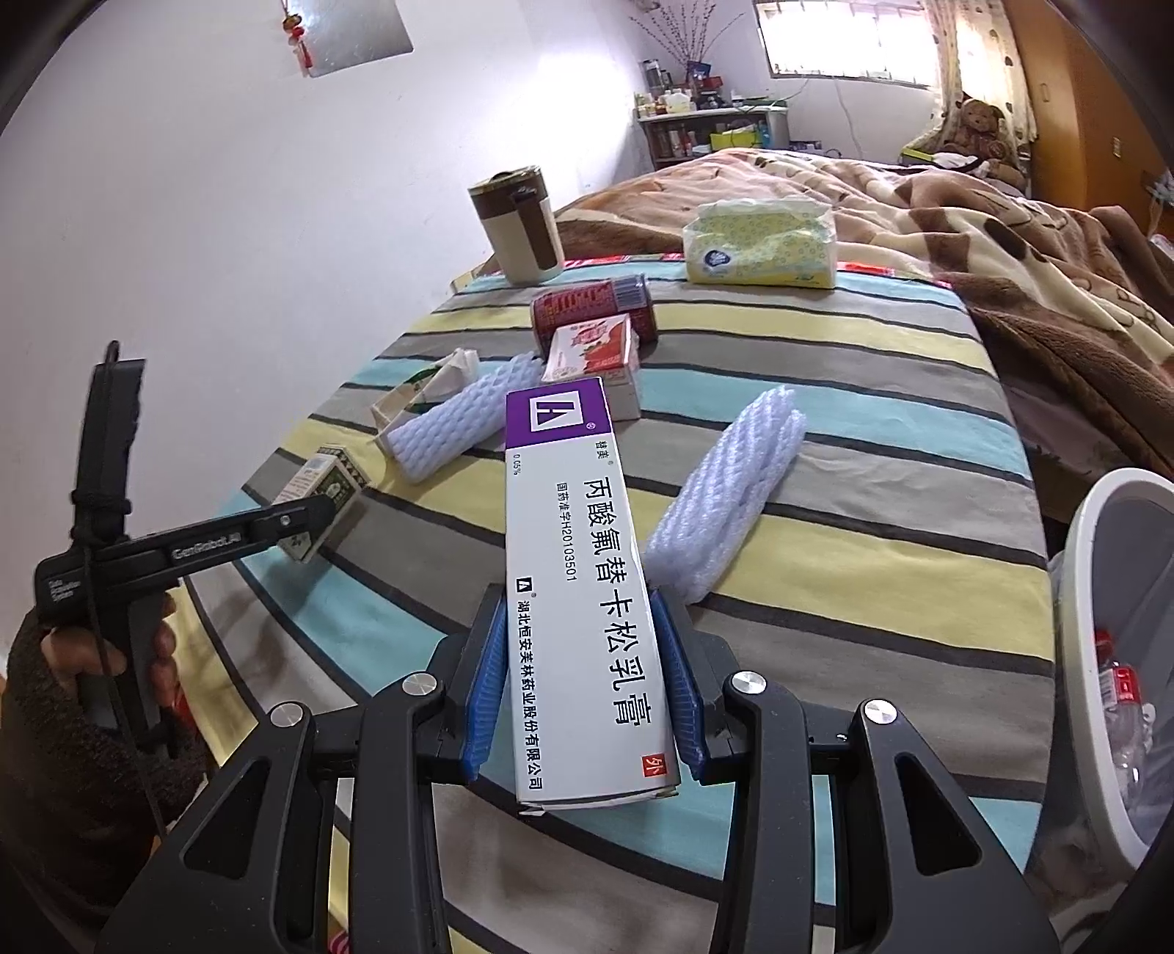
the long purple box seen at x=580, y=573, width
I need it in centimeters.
Approx. 3 centimeters

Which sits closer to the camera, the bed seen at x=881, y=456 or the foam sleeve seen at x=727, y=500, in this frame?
The foam sleeve

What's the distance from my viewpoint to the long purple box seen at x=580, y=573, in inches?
Approx. 4 inches

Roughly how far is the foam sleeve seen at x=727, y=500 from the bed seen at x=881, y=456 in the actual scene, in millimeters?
Approx. 102 millimeters

